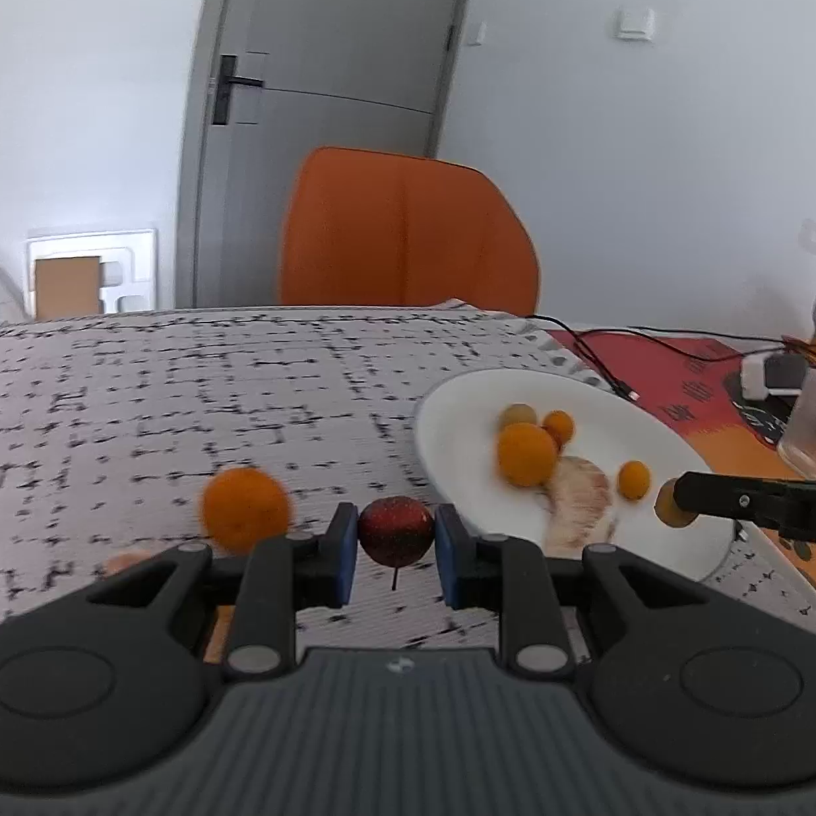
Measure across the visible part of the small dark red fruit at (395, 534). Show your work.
Real size ≈ 2.1 cm
Edges: (395, 496), (395, 568)
Size in the image = 568 - 496 = 72 px
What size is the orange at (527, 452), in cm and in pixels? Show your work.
Real size ≈ 3.9 cm
Edges: (527, 423), (527, 487)
Size in the image = 487 - 423 = 64 px
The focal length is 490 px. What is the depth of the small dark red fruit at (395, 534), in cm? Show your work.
Distance from the camera = focal length * real size / size in the image = 490 * 2.1 / 72 = 14.3 cm
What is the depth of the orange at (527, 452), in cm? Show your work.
Distance from the camera = focal length * real size / size in the image = 490 * 3.9 / 64 = 29.9 cm
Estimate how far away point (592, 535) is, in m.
0.243
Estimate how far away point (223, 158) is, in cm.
138.0
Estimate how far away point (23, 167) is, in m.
1.093
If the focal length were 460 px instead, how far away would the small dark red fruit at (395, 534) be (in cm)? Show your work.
Distance from the camera = focal length * real size / size in the image = 460 * 2.1 / 72 = 13.4 cm
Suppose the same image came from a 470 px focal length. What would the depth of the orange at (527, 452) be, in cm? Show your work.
Distance from the camera = focal length * real size / size in the image = 470 * 3.9 / 64 = 28.6 cm
